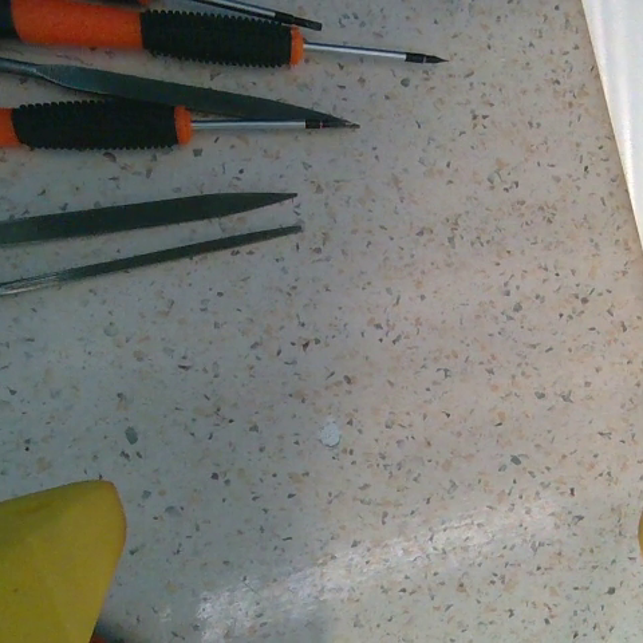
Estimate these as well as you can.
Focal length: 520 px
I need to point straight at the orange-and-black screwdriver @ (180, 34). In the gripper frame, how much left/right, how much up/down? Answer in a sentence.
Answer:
You'd move 0.059 m left and 0.079 m up.
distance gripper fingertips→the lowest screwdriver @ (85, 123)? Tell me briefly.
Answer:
0.134 m.
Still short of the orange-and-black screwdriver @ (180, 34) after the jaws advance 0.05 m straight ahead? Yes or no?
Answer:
Yes
